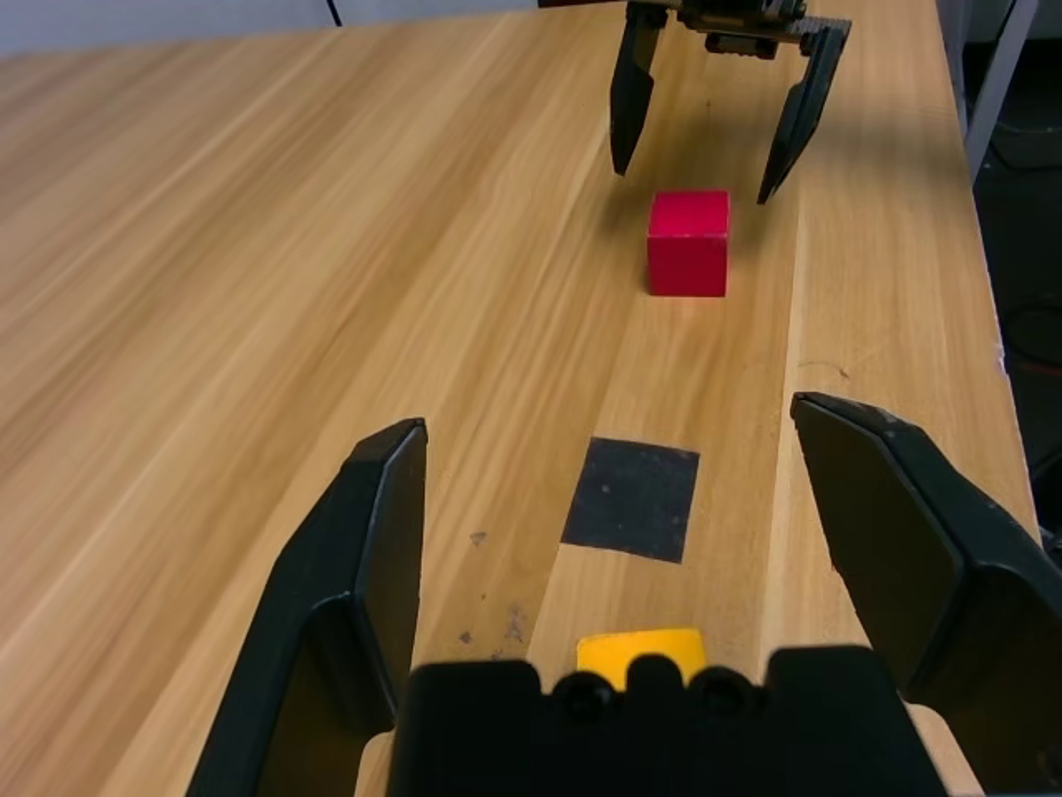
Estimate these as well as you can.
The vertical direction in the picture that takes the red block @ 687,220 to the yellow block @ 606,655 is down.
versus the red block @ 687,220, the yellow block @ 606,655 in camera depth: closer
